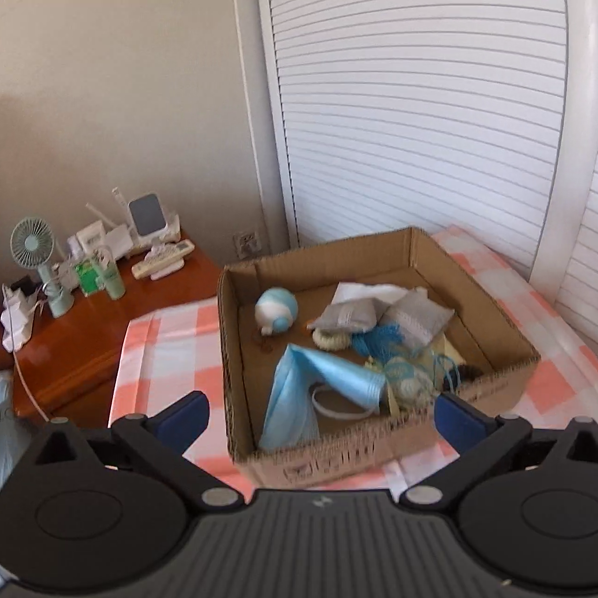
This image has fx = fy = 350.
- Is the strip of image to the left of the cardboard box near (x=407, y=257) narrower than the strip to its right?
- No
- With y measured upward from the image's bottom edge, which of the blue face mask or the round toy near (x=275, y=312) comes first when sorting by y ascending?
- The blue face mask
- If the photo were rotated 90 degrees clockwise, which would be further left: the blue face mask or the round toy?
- The blue face mask
